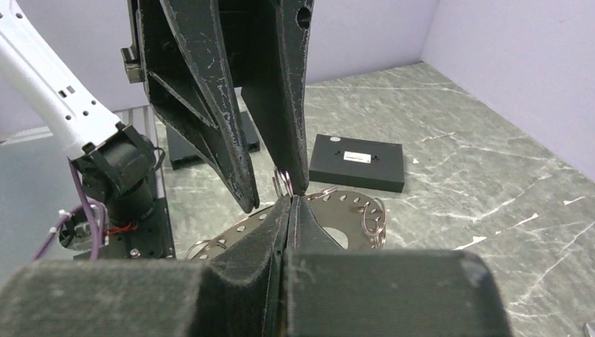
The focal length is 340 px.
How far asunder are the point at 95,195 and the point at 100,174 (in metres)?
0.044

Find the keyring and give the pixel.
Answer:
(349, 211)

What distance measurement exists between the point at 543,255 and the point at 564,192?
159 millimetres

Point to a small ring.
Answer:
[282, 182]

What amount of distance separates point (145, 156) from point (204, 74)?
1.167ft

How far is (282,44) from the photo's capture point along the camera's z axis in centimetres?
14.4

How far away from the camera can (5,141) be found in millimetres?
647

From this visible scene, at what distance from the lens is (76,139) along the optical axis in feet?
1.296

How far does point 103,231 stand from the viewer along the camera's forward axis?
486 millimetres

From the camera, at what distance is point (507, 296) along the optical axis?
0.435 meters

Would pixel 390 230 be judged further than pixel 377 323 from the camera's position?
Yes

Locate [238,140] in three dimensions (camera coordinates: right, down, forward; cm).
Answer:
(-2.4, -1.2, 14.1)

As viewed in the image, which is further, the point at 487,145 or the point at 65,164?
the point at 487,145

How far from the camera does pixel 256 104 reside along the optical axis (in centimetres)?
17.8

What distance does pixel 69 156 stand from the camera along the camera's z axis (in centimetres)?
40.9

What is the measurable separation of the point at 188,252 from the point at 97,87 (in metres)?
0.417

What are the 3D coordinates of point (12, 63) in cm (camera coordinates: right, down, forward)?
(-30.2, -11.1, 36.2)

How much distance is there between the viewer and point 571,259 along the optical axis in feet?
1.552

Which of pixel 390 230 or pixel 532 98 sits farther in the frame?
pixel 532 98
